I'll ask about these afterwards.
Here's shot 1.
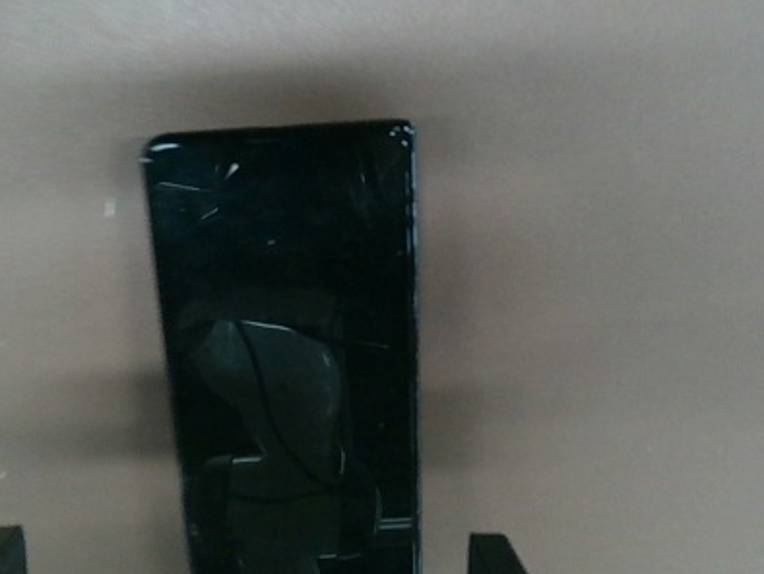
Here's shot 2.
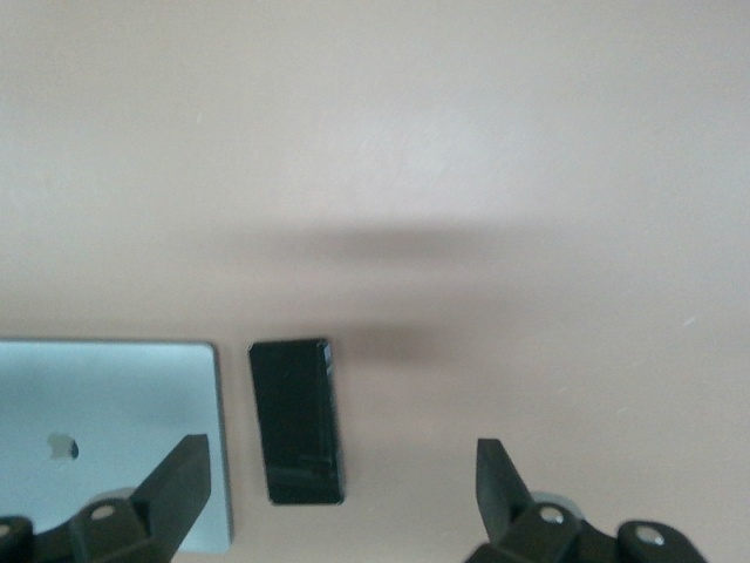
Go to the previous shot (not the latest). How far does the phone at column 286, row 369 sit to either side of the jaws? 7mm to the right.
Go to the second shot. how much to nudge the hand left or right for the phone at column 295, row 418 61mm to the left to line up with the phone at column 295, row 418.
